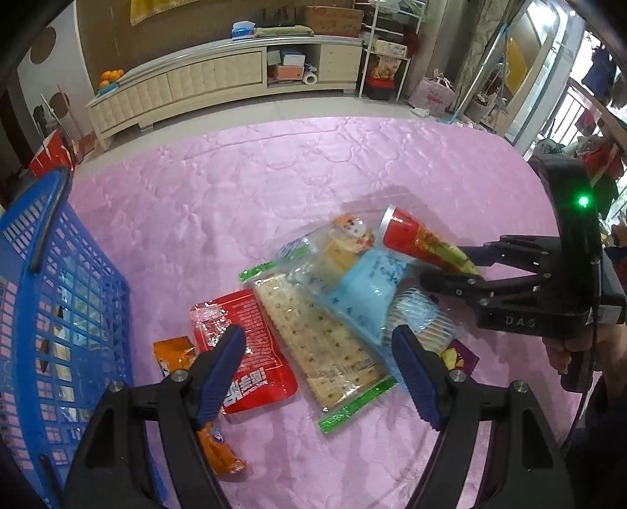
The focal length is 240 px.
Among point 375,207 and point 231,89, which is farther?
point 231,89

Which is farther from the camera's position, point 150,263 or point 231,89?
point 231,89

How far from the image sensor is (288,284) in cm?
17.4

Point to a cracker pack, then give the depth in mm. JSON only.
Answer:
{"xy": [318, 337], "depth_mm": 157}

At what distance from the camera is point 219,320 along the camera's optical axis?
162mm

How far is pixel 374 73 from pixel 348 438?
5.455 feet

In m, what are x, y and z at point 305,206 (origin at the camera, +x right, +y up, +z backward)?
(-0.012, 0.054, -0.226)

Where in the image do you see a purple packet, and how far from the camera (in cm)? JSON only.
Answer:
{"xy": [459, 358], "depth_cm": 15.5}

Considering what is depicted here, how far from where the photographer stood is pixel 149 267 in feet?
0.595

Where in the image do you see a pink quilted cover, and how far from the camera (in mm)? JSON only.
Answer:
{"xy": [255, 184], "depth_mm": 237}

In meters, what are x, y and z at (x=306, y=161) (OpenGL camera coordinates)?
(-0.013, 0.118, -0.261)

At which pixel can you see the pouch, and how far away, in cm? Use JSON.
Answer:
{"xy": [423, 243], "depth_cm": 16.4}

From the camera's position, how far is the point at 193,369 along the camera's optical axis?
7.5 cm

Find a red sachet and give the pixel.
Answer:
(250, 354)

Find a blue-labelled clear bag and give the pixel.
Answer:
(353, 282)

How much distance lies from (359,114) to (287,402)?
1.395m

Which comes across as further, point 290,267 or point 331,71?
point 331,71

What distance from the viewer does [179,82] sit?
2.821ft

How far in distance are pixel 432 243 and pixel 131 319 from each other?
254 mm

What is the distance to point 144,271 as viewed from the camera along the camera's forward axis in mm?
179

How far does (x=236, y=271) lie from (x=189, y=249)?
53 millimetres

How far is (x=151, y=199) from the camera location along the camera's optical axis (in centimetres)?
22.0

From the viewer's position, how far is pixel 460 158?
30.6cm
